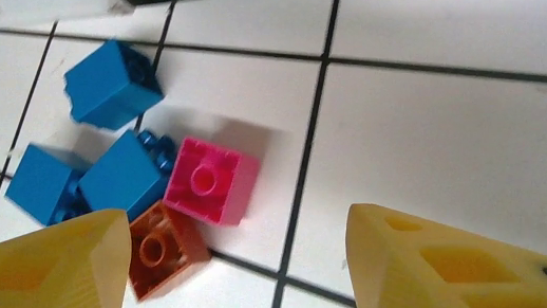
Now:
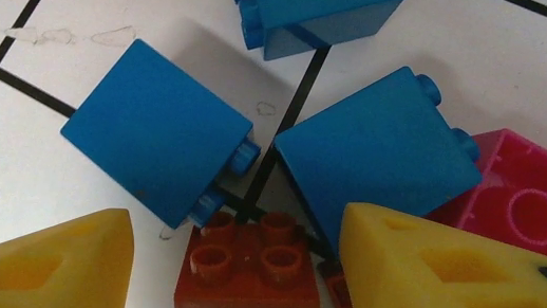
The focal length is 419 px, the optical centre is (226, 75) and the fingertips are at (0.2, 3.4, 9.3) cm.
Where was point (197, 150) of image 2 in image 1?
[51, 193]
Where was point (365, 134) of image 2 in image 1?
[114, 170]
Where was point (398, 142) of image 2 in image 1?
[128, 171]
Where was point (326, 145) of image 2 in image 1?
[99, 179]
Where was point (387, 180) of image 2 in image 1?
[122, 189]
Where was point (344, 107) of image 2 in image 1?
[104, 159]
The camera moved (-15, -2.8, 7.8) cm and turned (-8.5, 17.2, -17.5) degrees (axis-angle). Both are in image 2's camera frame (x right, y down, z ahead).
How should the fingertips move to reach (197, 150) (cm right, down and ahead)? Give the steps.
Same point in image 1: (51, 193)
Lens distortion: small
Corrected for the turn = (51, 193) rotated by (8.5, -17.2, 17.5) degrees = (-141, 57)
Disparity in x = -141 - 197 = -338 px
Pixels from centre = -141 - 226 = -367 px
Depth = (focal length * move right - pixels from centre * move ahead) / disparity = (419 * (-15) - (-367) * 7.8) / (-338) = (-6285 - (-2862.6)) / (-338) = -3422.4 / (-338) = 10.1 cm
Right of the camera = (x - centre x) * depth / focal length = (197 - 226) * 10.1 / 419 = -0.7 cm
Down from the camera = (y - centre y) * depth / focal length = (150 - 75) * 10.1 / 419 = 1.8 cm
From the fingertips = (right, down, depth) - fingertips = (-0.7, 1.8, 10.1) - (0.2, 3.4, 9.3) = (-0.9, -1.6, 0.8) cm
Between the fingers? maybe
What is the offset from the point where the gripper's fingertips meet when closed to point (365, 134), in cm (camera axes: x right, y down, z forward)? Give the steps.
Same point in image 1: (114, 170)
Lens distortion: small
Corrected for the turn = (114, 170) rotated by (8.5, -17.2, 17.5) degrees = (-50, 52)
Disparity in x = -50 - 365 = -415 px
Pixels from centre = -50 - 226 = -276 px
Depth = (focal length * move right - pixels from centre * move ahead) / disparity = (419 * (-15) - (-276) * 7.8) / (-415) = (-6285 - (-2152.8)) / (-415) = -4132.2 / (-415) = 10.0 cm
Right of the camera = (x - centre x) * depth / focal length = (365 - 226) * 10.0 / 419 = 3.3 cm
Down from the camera = (y - centre y) * depth / focal length = (134 - 75) * 10.0 / 419 = 1.4 cm
From the fingertips = (right, down, depth) - fingertips = (3.3, 1.4, 10.0) - (0.2, 3.4, 9.3) = (3.1, -2.0, 0.7) cm
Between the fingers? maybe
